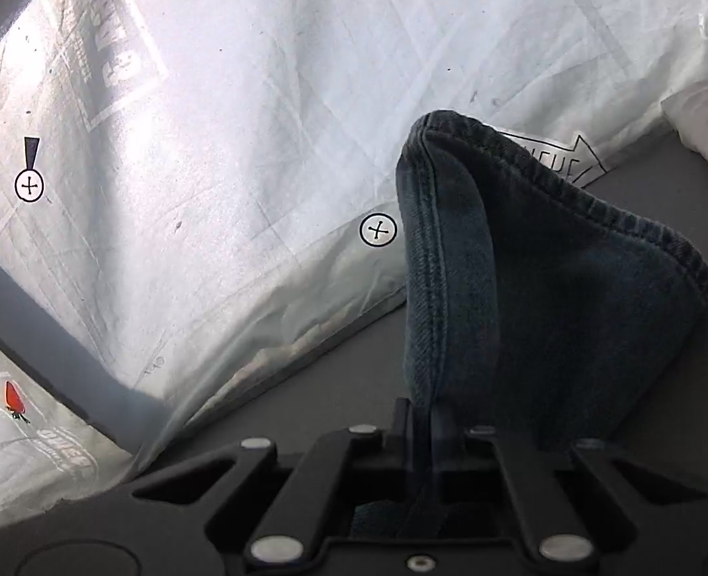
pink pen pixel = Not in the image.
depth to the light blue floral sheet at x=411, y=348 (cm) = No light blue floral sheet in this image.
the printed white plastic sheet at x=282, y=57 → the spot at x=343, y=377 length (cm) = 23.8
